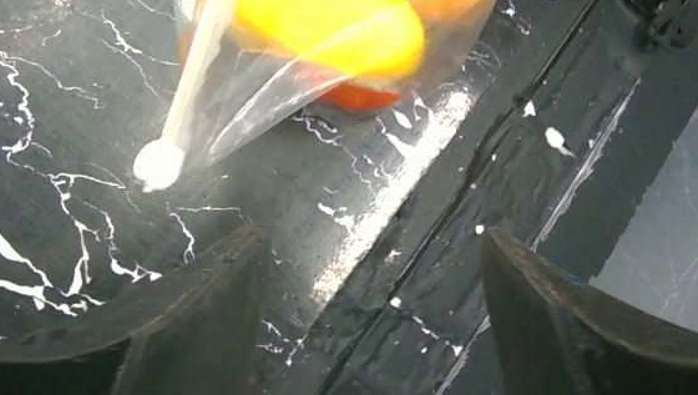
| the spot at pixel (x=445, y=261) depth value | 370 mm |
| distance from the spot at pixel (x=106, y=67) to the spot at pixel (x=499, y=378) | 323 mm |
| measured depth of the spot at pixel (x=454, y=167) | 373 mm |
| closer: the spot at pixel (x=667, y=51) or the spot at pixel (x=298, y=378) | the spot at pixel (x=298, y=378) |
